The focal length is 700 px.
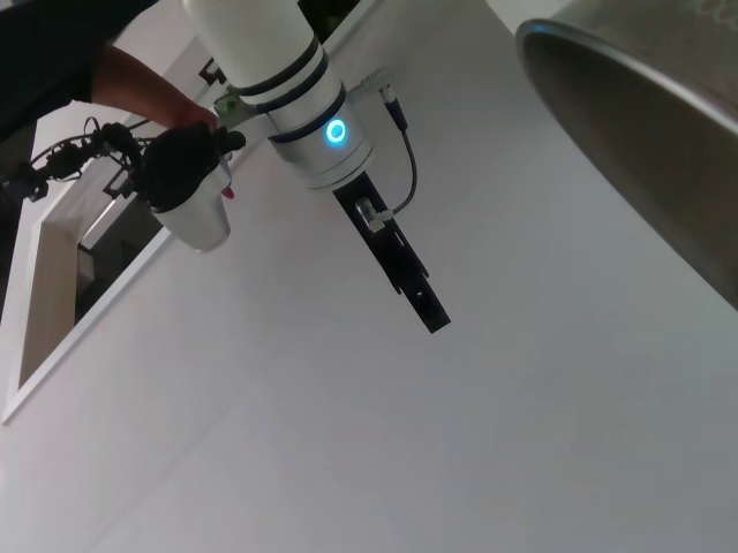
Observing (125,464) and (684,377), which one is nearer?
(684,377)

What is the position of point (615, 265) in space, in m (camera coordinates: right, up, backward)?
(0.215, 0.012, -0.598)

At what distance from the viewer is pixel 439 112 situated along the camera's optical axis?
788 mm

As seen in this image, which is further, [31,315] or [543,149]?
[31,315]

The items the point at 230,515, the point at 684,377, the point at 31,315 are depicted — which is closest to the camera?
the point at 684,377

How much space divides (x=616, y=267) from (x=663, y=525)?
20.9cm

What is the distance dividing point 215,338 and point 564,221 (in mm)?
446

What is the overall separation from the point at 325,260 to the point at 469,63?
0.27 meters

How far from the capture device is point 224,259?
918mm

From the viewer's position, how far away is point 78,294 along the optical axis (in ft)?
4.21

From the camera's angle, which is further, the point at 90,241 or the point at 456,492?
the point at 90,241

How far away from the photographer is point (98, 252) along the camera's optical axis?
1.30 meters

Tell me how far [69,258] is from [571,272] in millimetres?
994

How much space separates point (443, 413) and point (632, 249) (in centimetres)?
21.7

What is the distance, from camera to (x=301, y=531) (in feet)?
2.21

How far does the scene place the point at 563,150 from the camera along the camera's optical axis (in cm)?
67.0

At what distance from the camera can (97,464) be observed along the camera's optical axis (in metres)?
0.91

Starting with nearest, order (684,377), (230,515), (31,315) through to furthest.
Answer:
(684,377) < (230,515) < (31,315)

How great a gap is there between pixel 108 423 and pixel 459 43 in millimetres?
649

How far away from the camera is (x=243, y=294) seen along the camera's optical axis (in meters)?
0.87

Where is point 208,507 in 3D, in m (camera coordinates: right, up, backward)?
(-0.165, -0.246, -0.761)

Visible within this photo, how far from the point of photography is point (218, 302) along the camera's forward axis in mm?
890

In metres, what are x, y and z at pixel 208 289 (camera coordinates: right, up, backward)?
(-0.199, -0.013, -0.913)
